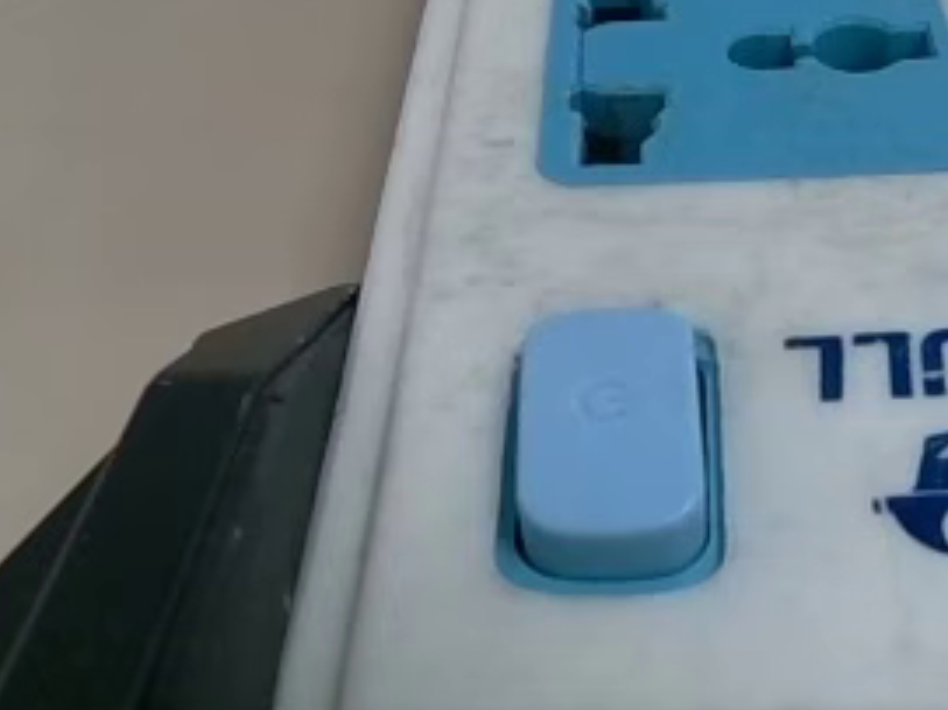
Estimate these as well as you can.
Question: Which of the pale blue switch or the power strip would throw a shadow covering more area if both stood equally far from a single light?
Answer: The power strip.

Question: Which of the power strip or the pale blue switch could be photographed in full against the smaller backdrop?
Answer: The pale blue switch.

